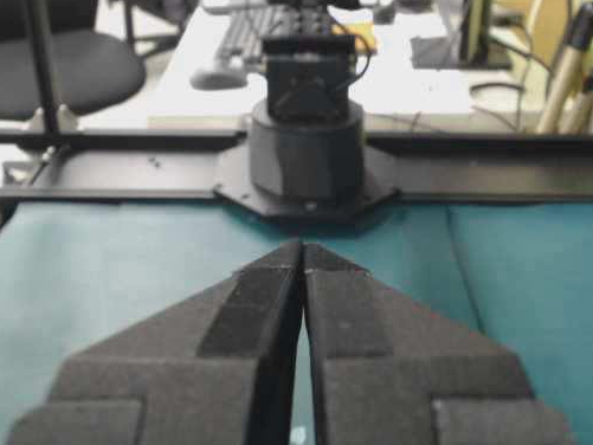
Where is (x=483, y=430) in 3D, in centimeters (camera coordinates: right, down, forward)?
(1.9, 2.1, 7.7)

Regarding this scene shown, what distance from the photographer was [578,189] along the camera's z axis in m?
0.674

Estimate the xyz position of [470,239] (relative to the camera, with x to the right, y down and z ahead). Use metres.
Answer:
(0.137, 0.014, 0.603)

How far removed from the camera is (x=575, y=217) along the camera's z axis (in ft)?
2.101

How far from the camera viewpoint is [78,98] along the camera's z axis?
45.36 inches

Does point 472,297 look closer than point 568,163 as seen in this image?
Yes

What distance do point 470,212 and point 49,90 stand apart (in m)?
0.384

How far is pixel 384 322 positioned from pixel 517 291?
466 mm

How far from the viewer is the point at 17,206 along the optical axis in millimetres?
658

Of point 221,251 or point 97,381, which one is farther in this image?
point 221,251

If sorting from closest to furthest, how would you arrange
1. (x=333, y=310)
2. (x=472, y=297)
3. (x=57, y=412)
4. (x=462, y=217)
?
1. (x=57, y=412)
2. (x=333, y=310)
3. (x=472, y=297)
4. (x=462, y=217)

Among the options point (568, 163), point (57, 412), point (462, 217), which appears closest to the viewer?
point (57, 412)

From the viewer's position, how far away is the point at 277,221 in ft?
1.990

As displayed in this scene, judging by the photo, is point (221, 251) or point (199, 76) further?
point (199, 76)

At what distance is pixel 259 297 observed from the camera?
11.6 cm

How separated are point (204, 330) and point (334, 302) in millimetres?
21

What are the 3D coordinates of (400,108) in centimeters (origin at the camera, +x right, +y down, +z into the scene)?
(13.7, -15.0, 101.2)

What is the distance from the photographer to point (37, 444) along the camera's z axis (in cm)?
7.9

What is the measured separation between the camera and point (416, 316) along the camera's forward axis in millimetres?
105

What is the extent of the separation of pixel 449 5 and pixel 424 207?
30.54 inches

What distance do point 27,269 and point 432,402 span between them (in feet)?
1.789

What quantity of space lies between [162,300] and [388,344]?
458mm

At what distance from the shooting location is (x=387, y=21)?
1.355 m
